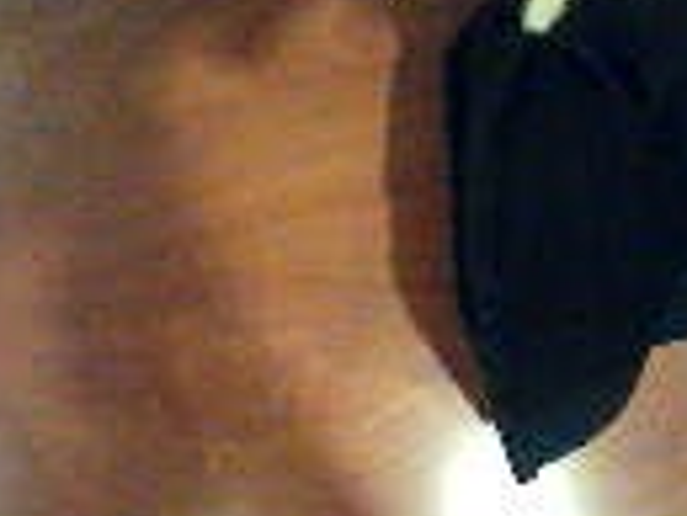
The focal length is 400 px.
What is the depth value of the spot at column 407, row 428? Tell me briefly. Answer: Close to 16.3 centimetres.
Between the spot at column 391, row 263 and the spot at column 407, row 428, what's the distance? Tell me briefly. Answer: About 6.9 centimetres apart.
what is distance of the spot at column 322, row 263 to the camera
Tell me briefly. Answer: 16.0 centimetres or so.
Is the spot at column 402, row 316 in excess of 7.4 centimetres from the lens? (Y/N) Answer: Y
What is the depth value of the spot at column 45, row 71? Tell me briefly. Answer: Looks like 15.4 centimetres.
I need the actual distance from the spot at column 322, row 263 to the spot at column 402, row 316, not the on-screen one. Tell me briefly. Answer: approx 3.7 centimetres
